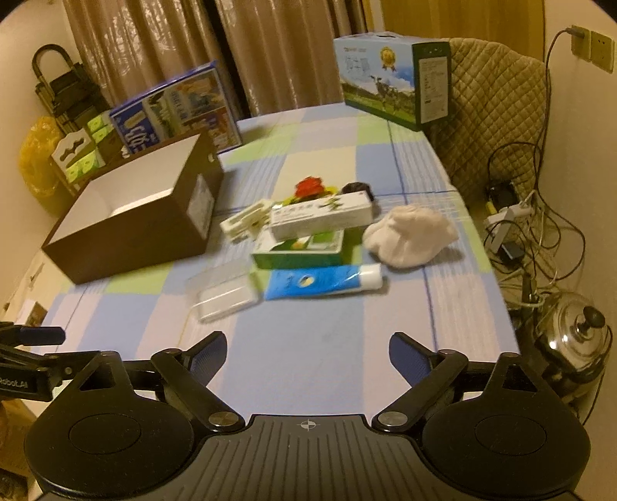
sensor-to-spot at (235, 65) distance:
1.371 m
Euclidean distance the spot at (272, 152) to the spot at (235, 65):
1.257 m
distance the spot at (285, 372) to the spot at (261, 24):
1.705 m
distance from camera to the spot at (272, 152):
0.603 m
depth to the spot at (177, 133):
0.583 m
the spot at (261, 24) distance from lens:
1.165 m
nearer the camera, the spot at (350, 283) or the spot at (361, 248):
the spot at (350, 283)
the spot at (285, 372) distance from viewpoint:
0.282 m
